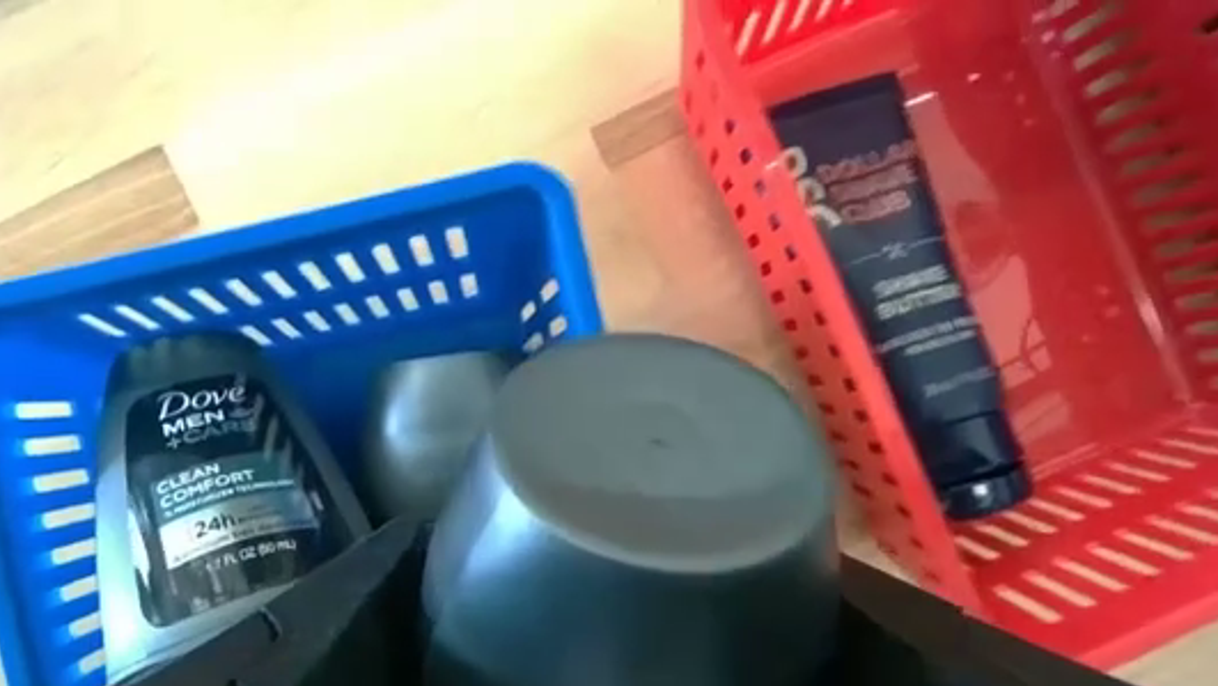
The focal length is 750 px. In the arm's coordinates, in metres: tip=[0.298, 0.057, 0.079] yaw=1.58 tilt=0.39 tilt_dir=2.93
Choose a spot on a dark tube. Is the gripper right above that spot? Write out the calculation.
Dark tube: at (852, 157)
Spot straight below the gripper: (588, 549)
Offset right in the image ≈ 0.071 m
Offset up in the image ≈ 0.081 m
Image right, in the arm's axes = (cos(yaw), sin(yaw)) = (cos(1.58), sin(1.58)) = (-0.009, 1.000)
Image up, in the arm's axes = (-sin(yaw), cos(yaw)) = (-1.000, -0.009)
Move = offset right · image right + offset up · image up = 0.071 · (-0.009, 1.000) + 0.081 · (-1.000, -0.009) = (-0.082, 0.070) m
Target = tip + move = (0.298, 0.057) + (-0.082, 0.070) = (0.216, 0.127) m
Length of the move = √((-0.082)² + 0.070²) = 0.108 m
Lined up (within 0.02 m)? 0.108 ≥ 0.02, so no
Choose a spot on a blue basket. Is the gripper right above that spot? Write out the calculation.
Blue basket: at (439, 267)
Spot straight below the gripper: (588, 549)
Offset right in the image ≈ -0.024 m
Offset up in the image ≈ 0.051 m
Image right, in the arm's axes = (cos(yaw), sin(yaw)) = (cos(1.58), sin(1.58)) = (-0.009, 1.000)
Image up, in the arm's axes = (-sin(yaw), cos(yaw)) = (-1.000, -0.009)
Move = offset right · image right + offset up · image up = -0.024 · (-0.009, 1.000) + 0.051 · (-1.000, -0.009) = (-0.051, -0.024) m
Target = tip + move = (0.298, 0.057) + (-0.051, -0.024) = (0.247, 0.033) m
Length of the move = √((-0.051)² + (-0.024)²) = 0.056 m
Lined up (within 0.02 m)? 0.056 ≥ 0.02, so no
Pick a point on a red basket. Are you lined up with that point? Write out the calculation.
Red basket: at (1076, 99)
Spot straight below the gripper: (588, 549)
Offset right in the image ≈ 0.128 m
Offset up in the image ≈ 0.098 m
Image right, in the arm's axes = (cos(yaw), sin(yaw)) = (cos(1.58), sin(1.58)) = (-0.009, 1.000)
Image up, in the arm's axes = (-sin(yaw), cos(yaw)) = (-1.000, -0.009)
Move = offset right · image right + offset up · image up = 0.128 · (-0.009, 1.000) + 0.098 · (-1.000, -0.009) = (-0.099, 0.127) m
Target = tip + move = (0.298, 0.057) + (-0.099, 0.127) = (0.199, 0.184) m
Length of the move = √((-0.099)² + 0.127²) = 0.161 m
Lined up (within 0.02 m)? 0.161 ≥ 0.02, so no
